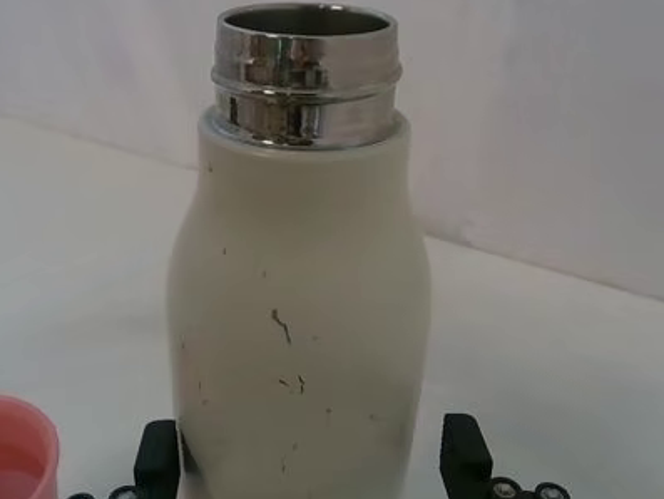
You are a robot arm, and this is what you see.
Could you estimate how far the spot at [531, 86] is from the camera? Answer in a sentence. From the viewpoint of this photo, the spot at [531, 86] is 17.1 in away.
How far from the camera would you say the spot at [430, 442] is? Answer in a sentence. From the lens, the spot at [430, 442] is about 13.5 in away.
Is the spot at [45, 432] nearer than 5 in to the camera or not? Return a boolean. false
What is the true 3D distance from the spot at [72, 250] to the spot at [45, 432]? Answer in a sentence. Between the spot at [72, 250] and the spot at [45, 432], the distance is 11.6 in.
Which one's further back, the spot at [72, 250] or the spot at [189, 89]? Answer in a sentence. Between the spot at [72, 250] and the spot at [189, 89], the one lying at greater depth is the spot at [189, 89].
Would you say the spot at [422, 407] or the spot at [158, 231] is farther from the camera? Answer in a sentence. Between the spot at [422, 407] and the spot at [158, 231], the more distant from the lens is the spot at [158, 231].
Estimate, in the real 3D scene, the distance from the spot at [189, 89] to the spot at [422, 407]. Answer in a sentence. The vector from the spot at [189, 89] to the spot at [422, 407] has a length of 13.8 in.
